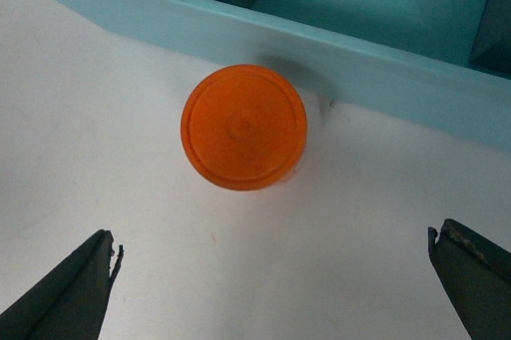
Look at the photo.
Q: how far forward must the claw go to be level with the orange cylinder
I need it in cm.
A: 5.0 centimetres
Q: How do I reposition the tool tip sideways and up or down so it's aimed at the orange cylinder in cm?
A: Left: 0.2 centimetres / up: 0.4 centimetres
